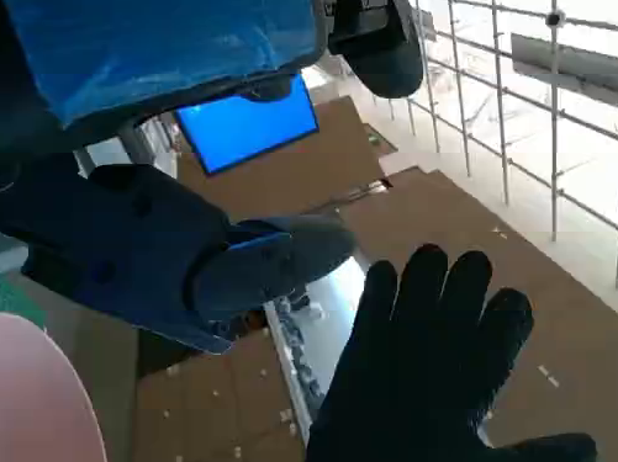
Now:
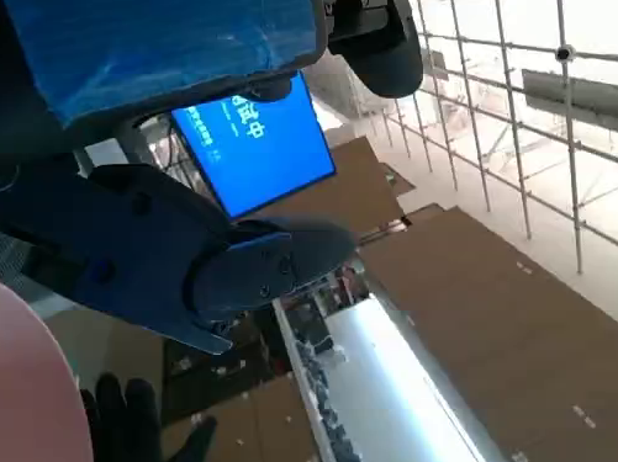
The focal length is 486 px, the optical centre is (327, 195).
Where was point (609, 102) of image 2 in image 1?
[596, 71]
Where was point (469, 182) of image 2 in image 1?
[451, 147]
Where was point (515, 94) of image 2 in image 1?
[502, 58]
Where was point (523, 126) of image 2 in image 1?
[508, 92]
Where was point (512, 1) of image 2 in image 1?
out of view
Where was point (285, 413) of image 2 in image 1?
[260, 367]
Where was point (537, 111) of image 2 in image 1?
[523, 77]
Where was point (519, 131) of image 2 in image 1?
[504, 97]
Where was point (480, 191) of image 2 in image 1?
[461, 156]
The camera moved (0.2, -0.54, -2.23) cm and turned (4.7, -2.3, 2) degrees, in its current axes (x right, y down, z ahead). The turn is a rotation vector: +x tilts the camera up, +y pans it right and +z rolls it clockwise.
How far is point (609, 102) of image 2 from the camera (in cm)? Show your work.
Same point in image 1: (596, 71)
Lens distortion: small
Corrected for the turn = (596, 71) rotated by (-4.7, 2.3, -2) degrees = (613, 101)
Disparity in x = 613 − 609 = 4 px, too small to triangulate
Depth by eye ≈ 308.1 cm
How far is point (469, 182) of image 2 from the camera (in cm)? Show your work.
Same point in image 1: (451, 147)
Lens distortion: small
Corrected for the turn = (451, 147) rotated by (-4.7, 2.3, -2) degrees = (470, 182)
Disparity in x = 470 − 469 = 1 px, too small to triangulate
Depth by eye ≈ 469.6 cm
